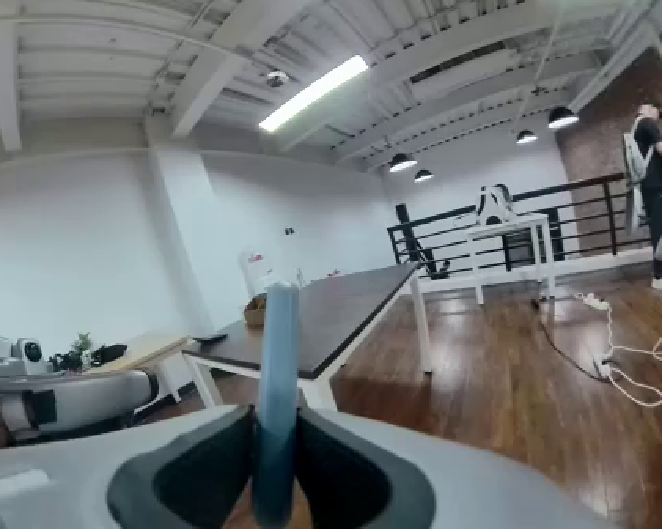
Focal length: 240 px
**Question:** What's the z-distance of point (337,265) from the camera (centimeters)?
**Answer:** Around 452.3 cm.

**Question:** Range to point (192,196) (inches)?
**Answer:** Close to 84.9 in.

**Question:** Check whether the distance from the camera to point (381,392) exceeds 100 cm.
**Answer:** yes

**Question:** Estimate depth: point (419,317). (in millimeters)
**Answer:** It's 1524 mm away.

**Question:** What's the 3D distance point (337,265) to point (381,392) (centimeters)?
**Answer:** About 313.6 cm, straight-line.

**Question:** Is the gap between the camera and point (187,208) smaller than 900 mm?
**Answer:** no

